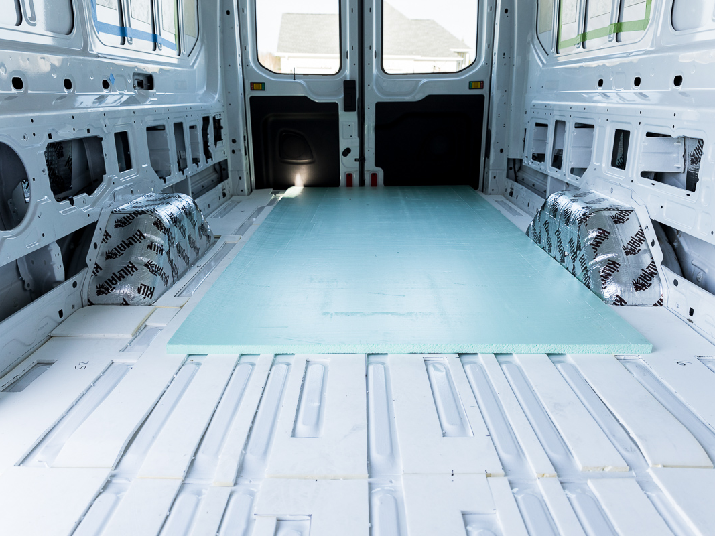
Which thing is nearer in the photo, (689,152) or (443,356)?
(443,356)

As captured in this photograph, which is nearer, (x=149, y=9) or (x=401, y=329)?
(x=401, y=329)

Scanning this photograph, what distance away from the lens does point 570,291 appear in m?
3.03

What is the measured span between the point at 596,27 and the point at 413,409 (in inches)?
127

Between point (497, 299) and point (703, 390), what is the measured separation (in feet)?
3.50

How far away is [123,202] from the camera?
3.42 metres

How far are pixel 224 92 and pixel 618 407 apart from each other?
204 inches

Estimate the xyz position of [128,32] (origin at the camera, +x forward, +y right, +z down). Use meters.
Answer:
(3.55, -1.49, -1.53)

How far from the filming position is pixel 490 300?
292 cm

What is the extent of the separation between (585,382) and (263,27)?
17.2 feet

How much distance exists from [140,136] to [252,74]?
8.94ft

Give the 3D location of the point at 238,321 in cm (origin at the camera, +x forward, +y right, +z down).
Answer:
(267, -59, 26)

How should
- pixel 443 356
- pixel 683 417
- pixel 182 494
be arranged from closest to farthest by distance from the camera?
1. pixel 182 494
2. pixel 683 417
3. pixel 443 356

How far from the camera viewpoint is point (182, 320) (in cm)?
276

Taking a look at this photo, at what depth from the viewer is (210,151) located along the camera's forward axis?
5360 mm

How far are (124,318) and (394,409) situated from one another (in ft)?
5.08

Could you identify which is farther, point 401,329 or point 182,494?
point 401,329

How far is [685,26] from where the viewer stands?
277 cm

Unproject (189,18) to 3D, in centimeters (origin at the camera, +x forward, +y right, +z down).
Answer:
(488, -150, -223)

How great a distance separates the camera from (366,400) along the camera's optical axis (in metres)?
2.04

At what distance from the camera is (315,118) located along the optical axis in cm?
620

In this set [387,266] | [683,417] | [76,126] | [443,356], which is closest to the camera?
[683,417]

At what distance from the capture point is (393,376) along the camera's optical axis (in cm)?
221
